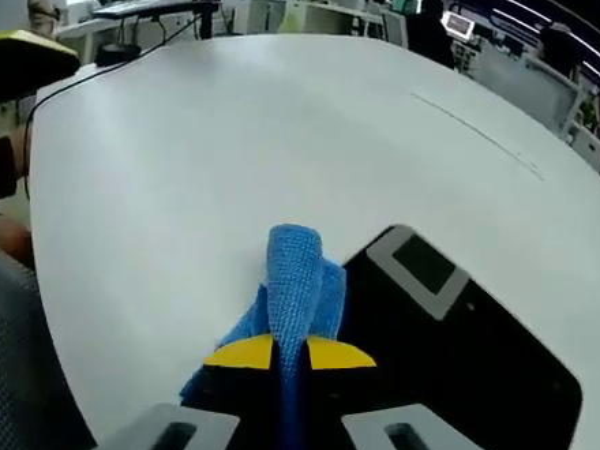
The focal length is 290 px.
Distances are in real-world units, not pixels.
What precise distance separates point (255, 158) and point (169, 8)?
0.620 metres

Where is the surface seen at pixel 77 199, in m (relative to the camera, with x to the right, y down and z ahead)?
(-0.169, -0.017, 0.170)

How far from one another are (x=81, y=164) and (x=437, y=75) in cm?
86.0

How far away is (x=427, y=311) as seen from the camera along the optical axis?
6.03 inches

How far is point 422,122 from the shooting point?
36.9cm

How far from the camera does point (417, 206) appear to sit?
22.8 cm

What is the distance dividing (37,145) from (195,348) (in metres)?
0.290

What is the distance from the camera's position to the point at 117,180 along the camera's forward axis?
0.630 ft

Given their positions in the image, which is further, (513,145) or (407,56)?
(407,56)

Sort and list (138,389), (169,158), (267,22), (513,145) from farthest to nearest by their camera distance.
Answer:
(267,22) → (513,145) → (169,158) → (138,389)

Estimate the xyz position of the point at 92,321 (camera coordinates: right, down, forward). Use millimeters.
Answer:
(-109, 54, 117)

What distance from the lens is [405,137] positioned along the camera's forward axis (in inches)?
12.58

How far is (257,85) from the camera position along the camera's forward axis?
0.362m

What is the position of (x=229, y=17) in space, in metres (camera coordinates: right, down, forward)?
(-1.123, -3.532, 3.839)

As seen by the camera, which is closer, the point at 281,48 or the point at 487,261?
the point at 487,261

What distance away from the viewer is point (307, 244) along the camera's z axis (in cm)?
12.7

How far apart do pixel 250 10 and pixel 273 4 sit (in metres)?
0.430

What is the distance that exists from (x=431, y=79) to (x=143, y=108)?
2.200ft

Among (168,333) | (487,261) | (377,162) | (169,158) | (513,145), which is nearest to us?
(168,333)

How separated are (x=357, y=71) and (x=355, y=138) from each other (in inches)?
11.98

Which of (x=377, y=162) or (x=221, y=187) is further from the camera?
(x=377, y=162)

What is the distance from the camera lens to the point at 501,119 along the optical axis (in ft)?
1.721

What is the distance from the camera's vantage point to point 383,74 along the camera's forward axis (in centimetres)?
53.1
